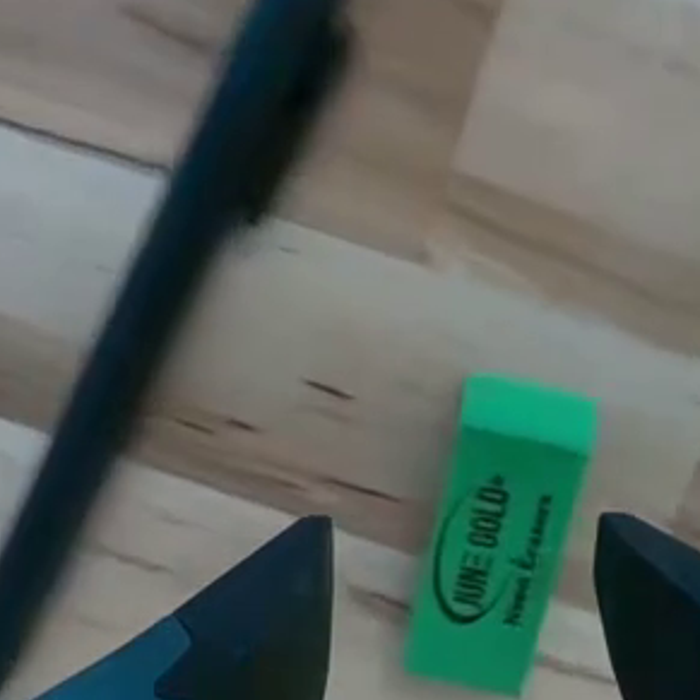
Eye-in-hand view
Q1. How wide is the small green block eraser from the gripper's point of view?
A1. 0.7in

Q2. how long the small green block eraser is?
A2. 1.9in

Q3. How far away does the small green block eraser sit from the point where this was shot?
A3. 4.6in

